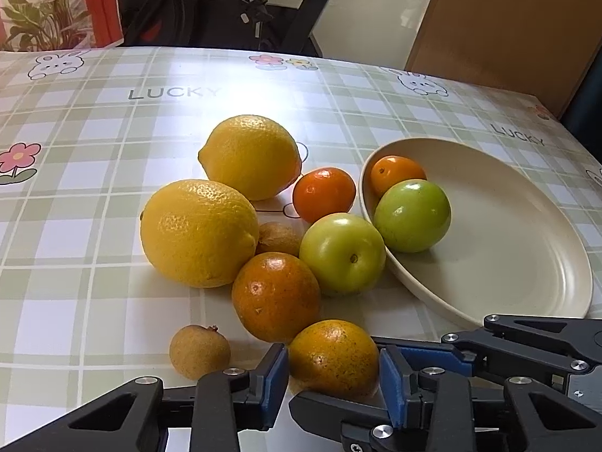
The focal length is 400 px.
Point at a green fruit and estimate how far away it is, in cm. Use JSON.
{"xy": [412, 218], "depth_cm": 23.6}
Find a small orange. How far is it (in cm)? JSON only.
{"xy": [323, 192], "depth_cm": 24.6}
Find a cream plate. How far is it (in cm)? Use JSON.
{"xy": [510, 254], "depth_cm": 29.1}
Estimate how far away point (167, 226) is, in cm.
17.9
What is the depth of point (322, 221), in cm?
21.1
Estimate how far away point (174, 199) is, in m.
0.18
